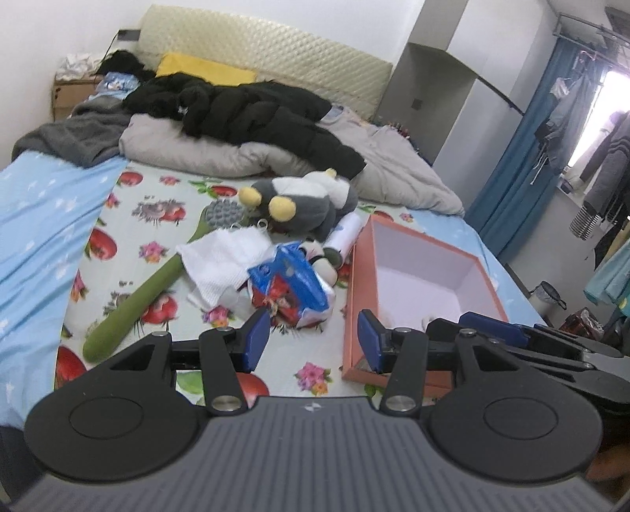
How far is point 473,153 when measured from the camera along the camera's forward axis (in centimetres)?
208.6

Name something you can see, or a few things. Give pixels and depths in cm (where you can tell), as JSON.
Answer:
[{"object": "small bin", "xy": [547, 294], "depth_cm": 170.5}, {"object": "white roll", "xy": [346, 236], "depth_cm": 65.7}, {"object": "green long-handled brush", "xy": [134, 299], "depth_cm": 37.5}, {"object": "black jacket", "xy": [252, 114], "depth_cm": 80.5}, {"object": "orange box", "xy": [362, 299]}, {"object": "grey-and-white penguin plush", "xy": [302, 201], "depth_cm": 61.0}]

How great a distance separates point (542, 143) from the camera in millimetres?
1478

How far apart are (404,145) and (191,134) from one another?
1.09 meters

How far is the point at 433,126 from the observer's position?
2.08 m

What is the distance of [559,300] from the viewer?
1671mm

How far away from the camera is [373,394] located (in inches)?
16.38

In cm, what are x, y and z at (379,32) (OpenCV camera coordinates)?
(48.9, -162.0, 174.3)

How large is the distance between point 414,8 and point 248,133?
1.97 m

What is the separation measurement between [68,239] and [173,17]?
1.77 metres

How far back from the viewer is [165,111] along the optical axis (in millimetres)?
802

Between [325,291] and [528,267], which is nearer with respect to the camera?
[325,291]

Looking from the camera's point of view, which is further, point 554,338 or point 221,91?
point 221,91

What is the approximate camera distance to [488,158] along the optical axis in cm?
216.0

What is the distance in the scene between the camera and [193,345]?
95 mm

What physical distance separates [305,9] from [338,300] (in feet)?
6.57

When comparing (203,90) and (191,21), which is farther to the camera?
(191,21)

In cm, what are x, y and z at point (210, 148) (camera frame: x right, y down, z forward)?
(-29.8, -28.4, 77.8)
